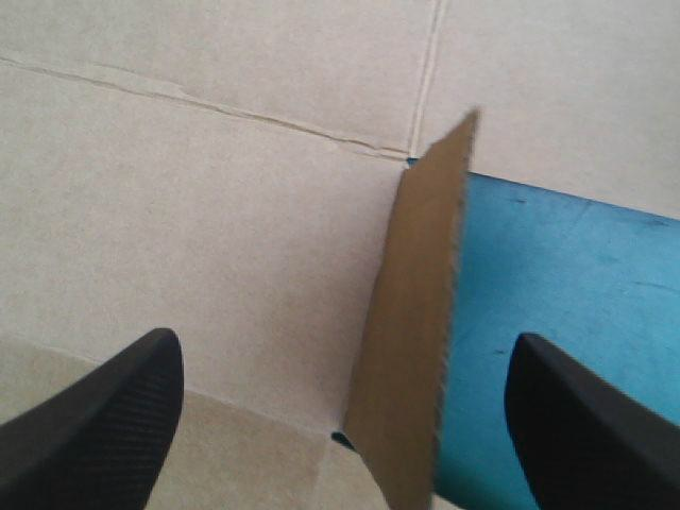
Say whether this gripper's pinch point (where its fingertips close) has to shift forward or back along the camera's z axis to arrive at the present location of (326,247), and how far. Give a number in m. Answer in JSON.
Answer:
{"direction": "forward", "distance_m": 0.079}

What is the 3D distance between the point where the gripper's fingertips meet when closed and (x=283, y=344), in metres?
0.089

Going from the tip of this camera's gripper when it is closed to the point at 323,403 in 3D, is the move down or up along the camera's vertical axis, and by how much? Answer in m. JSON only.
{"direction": "down", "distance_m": 0.036}

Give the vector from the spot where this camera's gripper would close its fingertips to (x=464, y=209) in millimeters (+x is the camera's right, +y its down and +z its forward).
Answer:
(45, -40, 70)

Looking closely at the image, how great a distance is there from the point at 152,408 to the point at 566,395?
7.9cm

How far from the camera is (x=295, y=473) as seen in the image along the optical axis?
21.4 cm

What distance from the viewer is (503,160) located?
18.9 centimetres

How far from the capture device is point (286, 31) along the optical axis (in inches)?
7.67

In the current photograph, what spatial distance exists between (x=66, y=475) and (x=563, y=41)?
7.33 inches

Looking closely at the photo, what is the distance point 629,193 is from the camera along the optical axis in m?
0.183

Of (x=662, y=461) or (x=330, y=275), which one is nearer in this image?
(x=662, y=461)

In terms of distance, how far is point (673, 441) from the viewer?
0.077 metres

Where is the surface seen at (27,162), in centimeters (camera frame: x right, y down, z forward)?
(-12.6, -2.8, 21.5)

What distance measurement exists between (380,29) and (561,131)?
0.073 m

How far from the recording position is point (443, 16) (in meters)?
0.187

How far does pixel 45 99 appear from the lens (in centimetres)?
21.1

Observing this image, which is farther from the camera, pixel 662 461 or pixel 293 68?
pixel 293 68

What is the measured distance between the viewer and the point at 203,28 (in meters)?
0.199

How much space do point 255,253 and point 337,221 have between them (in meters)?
0.035

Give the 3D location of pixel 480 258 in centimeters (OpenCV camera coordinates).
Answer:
(5.2, 1.0, 19.4)

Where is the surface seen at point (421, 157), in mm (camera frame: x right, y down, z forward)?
(29, -26, 186)

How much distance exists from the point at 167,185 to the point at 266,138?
0.145 feet

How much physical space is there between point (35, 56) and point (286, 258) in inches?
5.04

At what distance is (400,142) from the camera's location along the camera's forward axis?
0.193 metres

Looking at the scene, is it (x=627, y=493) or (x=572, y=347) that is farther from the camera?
(x=572, y=347)
